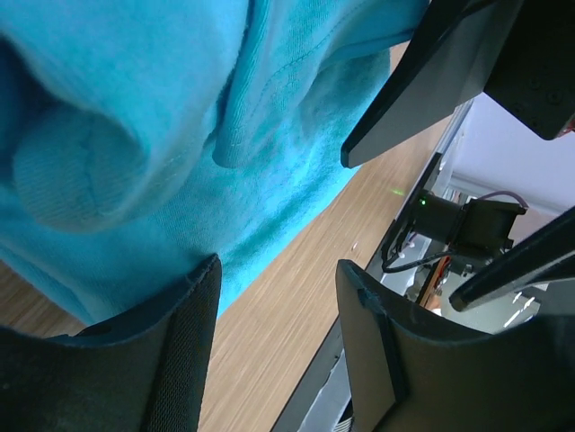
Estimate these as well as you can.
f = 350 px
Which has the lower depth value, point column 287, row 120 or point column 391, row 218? point column 287, row 120
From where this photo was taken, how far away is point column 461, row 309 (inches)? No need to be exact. 4
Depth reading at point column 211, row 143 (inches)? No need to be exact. 4
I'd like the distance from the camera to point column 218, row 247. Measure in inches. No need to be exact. 5
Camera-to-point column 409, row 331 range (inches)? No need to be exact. 3
